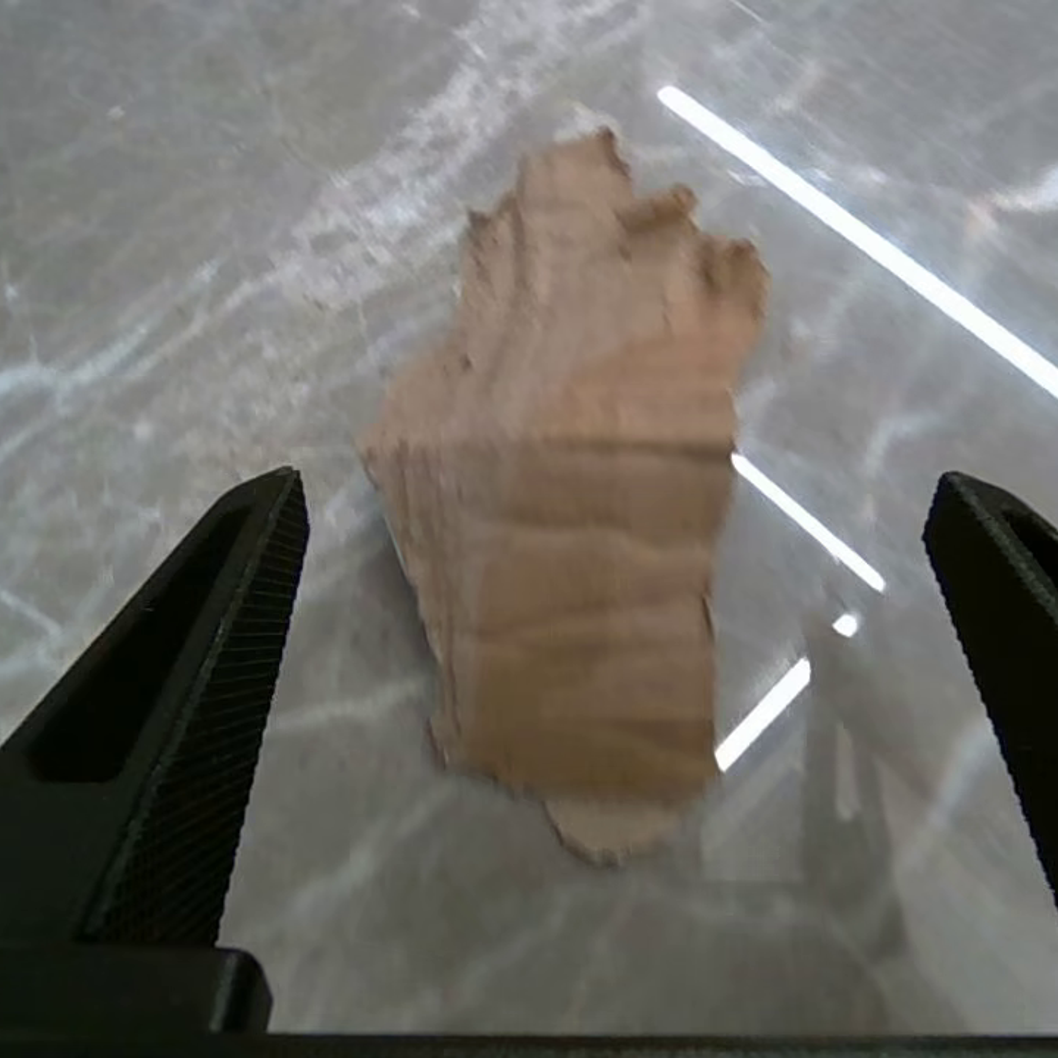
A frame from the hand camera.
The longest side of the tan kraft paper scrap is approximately 11.4 cm.
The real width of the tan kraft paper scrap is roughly 5.2 cm.
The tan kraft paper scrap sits 13.6 cm from the camera.
